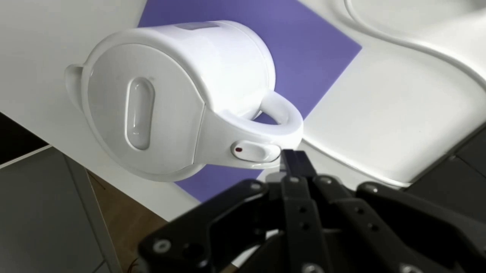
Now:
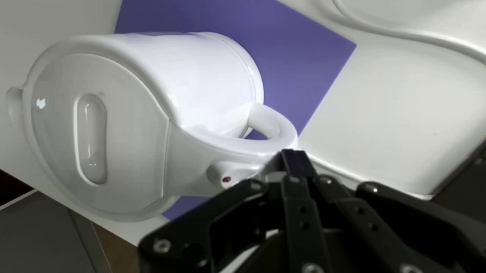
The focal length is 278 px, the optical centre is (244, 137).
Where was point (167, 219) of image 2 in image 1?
[176, 185]
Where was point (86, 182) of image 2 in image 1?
[131, 147]
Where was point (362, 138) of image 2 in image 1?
[356, 129]
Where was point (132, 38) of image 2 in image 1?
[176, 33]
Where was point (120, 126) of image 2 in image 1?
[165, 105]
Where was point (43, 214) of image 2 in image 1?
[48, 172]
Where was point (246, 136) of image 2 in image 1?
[257, 117]
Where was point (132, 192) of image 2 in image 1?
[168, 158]
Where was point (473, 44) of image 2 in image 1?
[462, 56]
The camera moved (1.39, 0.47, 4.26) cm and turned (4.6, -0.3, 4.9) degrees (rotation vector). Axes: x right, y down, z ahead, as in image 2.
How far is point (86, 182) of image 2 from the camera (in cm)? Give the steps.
Match in image 1: (131, 147)
Lens distortion: small
Corrected for the turn = (131, 147) rotated by (-4.6, 0.3, -4.9) degrees = (134, 179)
Shift in x = 134 - 86 = 48 px
Pixels from centre = 134 - 244 = -110 px
Depth = (focal length × move right - pixels from centre × move ahead) / shift = (278 × 1.39 - (-110) × 4.26) / 48 = (386.42 - (-468.6)) / 48 = 855.02 / 48 = 17.8 cm
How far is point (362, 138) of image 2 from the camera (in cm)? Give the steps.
Match in image 1: (356, 129)
Lens distortion: small
Corrected for the turn = (356, 129) rotated by (-4.6, 0.3, -4.9) degrees = (358, 142)
Shift in x = 358 - 362 = -4 px, too small to triangulate
Estimated depth ≈ 30.1 cm
